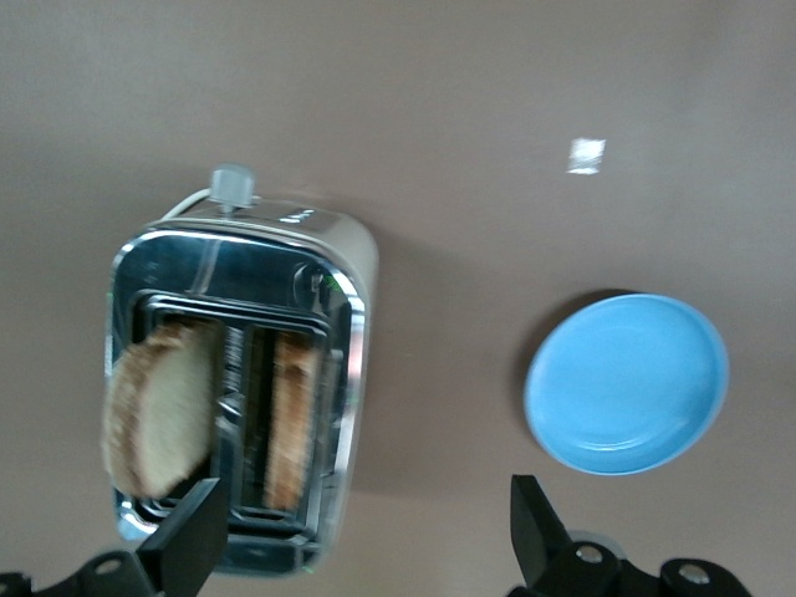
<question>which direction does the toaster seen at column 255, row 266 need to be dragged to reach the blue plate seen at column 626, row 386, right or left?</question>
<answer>right</answer>
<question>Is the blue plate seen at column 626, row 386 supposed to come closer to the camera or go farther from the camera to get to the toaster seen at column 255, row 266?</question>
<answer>closer</answer>
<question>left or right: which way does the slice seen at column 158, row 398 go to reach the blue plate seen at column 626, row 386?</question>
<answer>right</answer>
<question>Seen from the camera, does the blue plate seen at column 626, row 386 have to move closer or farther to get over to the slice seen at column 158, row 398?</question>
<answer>closer</answer>
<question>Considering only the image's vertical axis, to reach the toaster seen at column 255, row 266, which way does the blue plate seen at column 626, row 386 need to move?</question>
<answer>up</answer>
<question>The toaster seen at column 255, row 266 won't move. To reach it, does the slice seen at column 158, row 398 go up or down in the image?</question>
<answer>up</answer>
